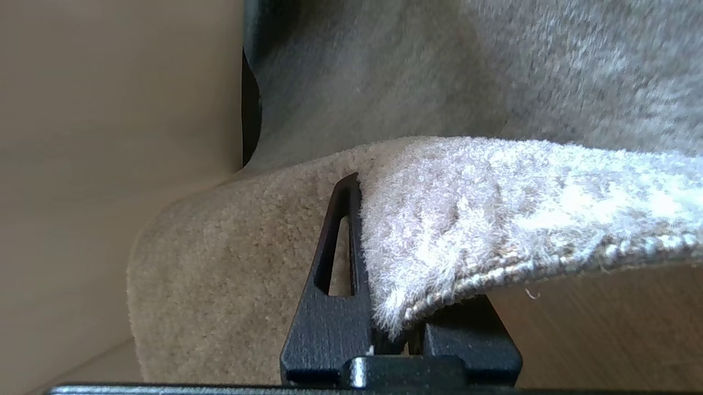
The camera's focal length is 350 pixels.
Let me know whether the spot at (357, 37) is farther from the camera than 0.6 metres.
no
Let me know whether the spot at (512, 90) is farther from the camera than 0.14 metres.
yes
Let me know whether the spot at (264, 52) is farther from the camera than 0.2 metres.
yes
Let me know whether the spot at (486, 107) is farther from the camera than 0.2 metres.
yes
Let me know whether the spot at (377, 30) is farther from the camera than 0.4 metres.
no
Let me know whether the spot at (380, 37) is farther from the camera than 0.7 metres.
no
